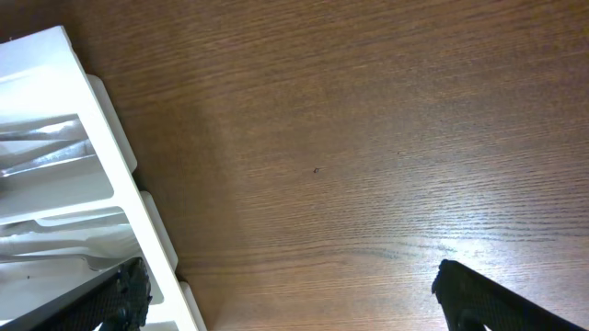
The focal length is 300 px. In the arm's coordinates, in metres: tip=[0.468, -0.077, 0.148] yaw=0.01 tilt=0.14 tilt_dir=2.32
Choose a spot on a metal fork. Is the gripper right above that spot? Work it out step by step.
Metal fork: at (98, 263)
Spot straight below the gripper: (311, 145)
Gap right in the image: about -0.211 m
Gap up in the image: about -0.127 m
Image right, in the arm's axes = (cos(yaw), sin(yaw)) = (cos(0.01), sin(0.01)) = (1.000, 0.010)
Image up, in the arm's axes = (-sin(yaw), cos(yaw)) = (-0.010, 1.000)
Move = gap right * image right + gap up * image up = -0.211 * (1.000, 0.010) + (-0.127) * (-0.010, 1.000) = (-0.210, -0.129) m
Target = tip + move = (0.468, -0.077) + (-0.210, -0.129) = (0.258, -0.206) m
Distance to move = sqrt((-0.210)^2 + (-0.129)^2) = 0.246 m
Lined up (within 0.02 m)? 0.246 >= 0.02, so no
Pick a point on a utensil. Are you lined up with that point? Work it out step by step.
Utensil: at (78, 151)
Spot straight below the gripper: (311, 145)
Gap right in the image: about -0.203 m
Gap up in the image: about -0.008 m
Image right, in the arm's axes = (cos(yaw), sin(yaw)) = (cos(0.01), sin(0.01)) = (1.000, 0.010)
Image up, in the arm's axes = (-sin(yaw), cos(yaw)) = (-0.010, 1.000)
Move = gap right * image right + gap up * image up = -0.203 * (1.000, 0.010) + (-0.008) * (-0.010, 1.000) = (-0.203, -0.010) m
Target = tip + move = (0.468, -0.077) + (-0.203, -0.010) = (0.265, -0.087) m
Distance to move = sqrt((-0.203)^2 + (-0.010)^2) = 0.203 m
Lined up (within 0.02 m)? 0.203 >= 0.02, so no
